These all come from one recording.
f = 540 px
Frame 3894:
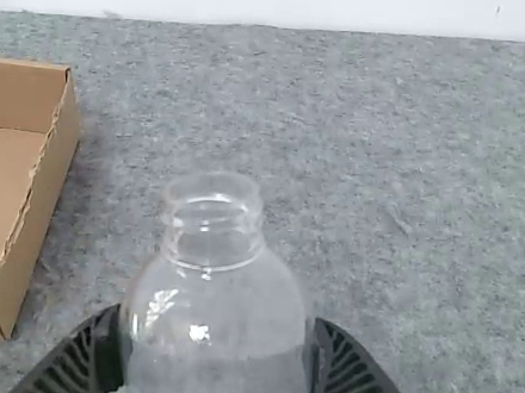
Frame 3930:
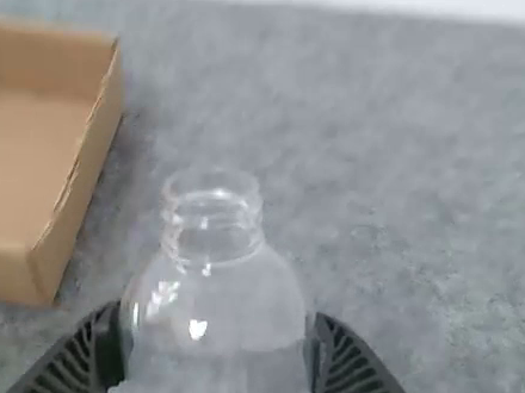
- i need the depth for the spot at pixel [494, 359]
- Approx. 256 mm.
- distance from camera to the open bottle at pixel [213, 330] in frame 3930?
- Approx. 117 mm.
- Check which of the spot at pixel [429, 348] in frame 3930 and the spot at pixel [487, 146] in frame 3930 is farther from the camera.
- The spot at pixel [487, 146] in frame 3930.
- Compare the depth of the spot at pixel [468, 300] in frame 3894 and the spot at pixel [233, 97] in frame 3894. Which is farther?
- The spot at pixel [233, 97] in frame 3894.
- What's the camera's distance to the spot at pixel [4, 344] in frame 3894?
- Approx. 244 mm.
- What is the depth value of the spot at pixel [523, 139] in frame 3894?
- Approx. 370 mm.
